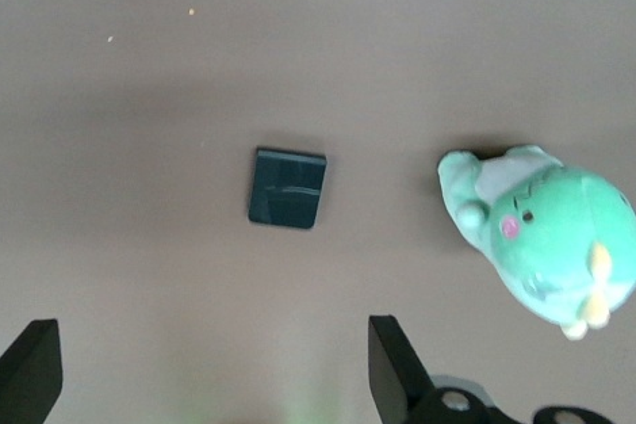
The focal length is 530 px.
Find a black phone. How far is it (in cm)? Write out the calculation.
Pixel: (288, 188)
Endpoints: (252, 184), (319, 193)
Span in the image = √((319 − 252)² + (193 − 184)²) = 68 px
True span ≈ 7.0 cm
Distance = focal length × true span ÷ span in the image = 530 × 7.0 ÷ 68 = 54.6 cm
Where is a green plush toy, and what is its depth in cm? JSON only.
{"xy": [551, 236], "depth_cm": 37.3}
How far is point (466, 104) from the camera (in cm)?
51.0
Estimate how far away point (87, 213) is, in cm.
57.7
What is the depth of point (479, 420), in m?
0.099
